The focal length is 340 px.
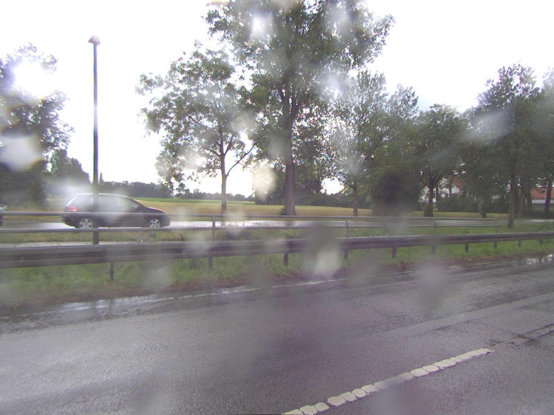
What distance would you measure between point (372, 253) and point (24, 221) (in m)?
9.23

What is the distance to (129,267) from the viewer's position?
24.0 ft

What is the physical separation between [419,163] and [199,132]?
29.4m

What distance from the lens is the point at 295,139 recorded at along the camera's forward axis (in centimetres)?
2878

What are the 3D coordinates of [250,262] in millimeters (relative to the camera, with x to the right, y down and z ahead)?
(-632, 1249, 8017)

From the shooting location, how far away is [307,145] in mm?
27805

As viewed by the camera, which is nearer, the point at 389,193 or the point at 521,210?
the point at 389,193

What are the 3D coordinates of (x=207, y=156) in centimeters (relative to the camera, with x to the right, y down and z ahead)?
(-495, -349, 2426)

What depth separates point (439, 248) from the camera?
12282 mm

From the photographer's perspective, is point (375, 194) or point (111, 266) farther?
point (375, 194)

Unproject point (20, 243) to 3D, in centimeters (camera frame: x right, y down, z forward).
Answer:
(-157, 21, 205)

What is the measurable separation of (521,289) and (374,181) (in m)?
31.0

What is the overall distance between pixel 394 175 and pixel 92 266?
116 ft

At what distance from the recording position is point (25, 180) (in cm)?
209

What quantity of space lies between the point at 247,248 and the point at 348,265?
8.77 feet

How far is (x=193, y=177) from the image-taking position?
2669 cm

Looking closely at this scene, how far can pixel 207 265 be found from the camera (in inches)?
295

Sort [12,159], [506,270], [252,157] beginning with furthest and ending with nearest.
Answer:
[252,157], [506,270], [12,159]

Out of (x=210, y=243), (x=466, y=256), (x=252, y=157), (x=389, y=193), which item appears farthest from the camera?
(x=389, y=193)

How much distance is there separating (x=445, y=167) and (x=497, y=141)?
8.52 metres

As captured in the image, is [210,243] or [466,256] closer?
[210,243]

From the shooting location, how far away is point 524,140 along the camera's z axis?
26.8m

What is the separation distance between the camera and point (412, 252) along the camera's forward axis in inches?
430
